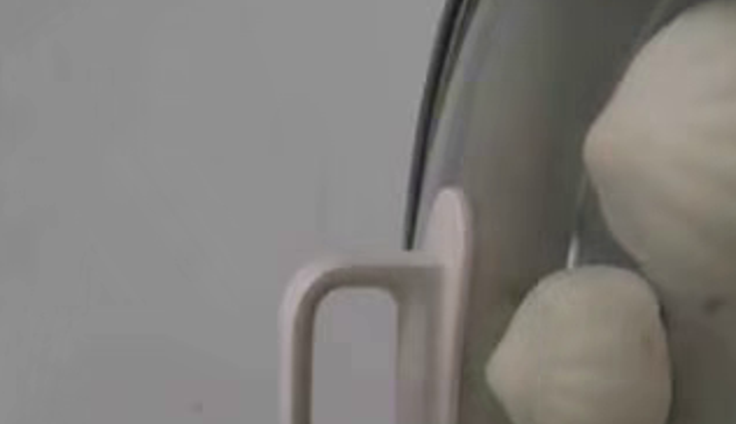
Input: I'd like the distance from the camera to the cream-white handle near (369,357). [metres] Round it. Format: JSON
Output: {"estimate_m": 0.52}
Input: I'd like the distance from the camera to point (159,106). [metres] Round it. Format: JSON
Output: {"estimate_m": 0.50}
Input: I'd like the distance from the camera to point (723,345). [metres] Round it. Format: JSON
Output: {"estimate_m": 0.25}
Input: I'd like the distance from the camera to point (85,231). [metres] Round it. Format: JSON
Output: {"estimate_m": 0.49}
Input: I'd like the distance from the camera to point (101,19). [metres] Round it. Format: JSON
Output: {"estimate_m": 0.50}
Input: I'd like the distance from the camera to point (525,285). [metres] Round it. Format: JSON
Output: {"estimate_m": 0.32}
